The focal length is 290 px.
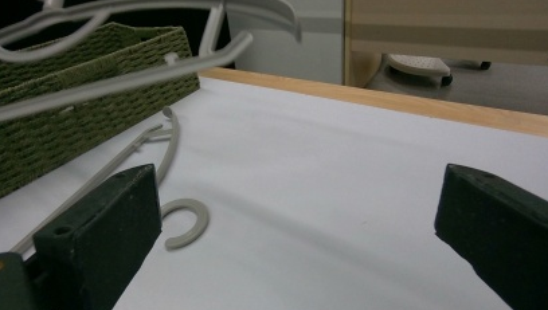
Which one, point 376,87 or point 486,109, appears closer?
point 486,109

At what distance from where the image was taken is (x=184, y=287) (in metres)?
0.246

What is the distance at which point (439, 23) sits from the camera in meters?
1.232

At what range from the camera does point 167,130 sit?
1.498 feet

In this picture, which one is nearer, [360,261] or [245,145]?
[360,261]

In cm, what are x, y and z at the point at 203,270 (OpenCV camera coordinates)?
(-6.2, 10.2, 25.7)

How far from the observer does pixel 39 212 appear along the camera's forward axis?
346 millimetres

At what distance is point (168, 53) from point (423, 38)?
3.952 ft

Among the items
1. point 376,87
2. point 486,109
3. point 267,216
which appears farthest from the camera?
point 376,87

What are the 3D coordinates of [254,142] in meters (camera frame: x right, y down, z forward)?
(-0.027, -0.017, 0.410)

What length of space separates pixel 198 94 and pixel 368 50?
1.159 metres

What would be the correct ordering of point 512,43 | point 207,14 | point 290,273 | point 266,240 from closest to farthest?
1. point 290,273
2. point 266,240
3. point 512,43
4. point 207,14

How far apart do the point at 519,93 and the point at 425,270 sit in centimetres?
181.0

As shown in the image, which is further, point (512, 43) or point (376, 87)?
point (376, 87)

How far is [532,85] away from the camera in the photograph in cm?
159.2

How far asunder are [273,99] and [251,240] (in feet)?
0.964

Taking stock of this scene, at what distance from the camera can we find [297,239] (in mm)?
271

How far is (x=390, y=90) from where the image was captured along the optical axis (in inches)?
68.98

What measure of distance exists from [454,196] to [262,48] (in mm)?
1727

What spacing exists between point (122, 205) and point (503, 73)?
223.6 centimetres

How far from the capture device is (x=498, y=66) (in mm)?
1808

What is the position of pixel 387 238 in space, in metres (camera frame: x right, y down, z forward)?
(0.101, 0.074, 0.261)

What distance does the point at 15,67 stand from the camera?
545mm
